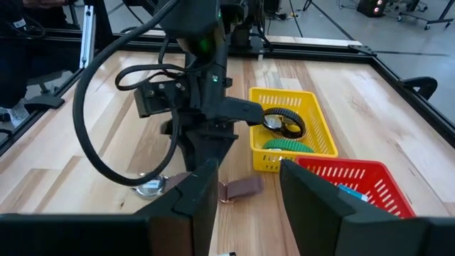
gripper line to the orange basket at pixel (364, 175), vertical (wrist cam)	Down by 4.0 in
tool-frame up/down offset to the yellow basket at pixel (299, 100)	Down by 1.6 in
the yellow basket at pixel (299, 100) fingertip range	12.8 in
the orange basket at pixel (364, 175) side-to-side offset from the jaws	Right by 6.4 in
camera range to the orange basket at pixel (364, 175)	11.4 in
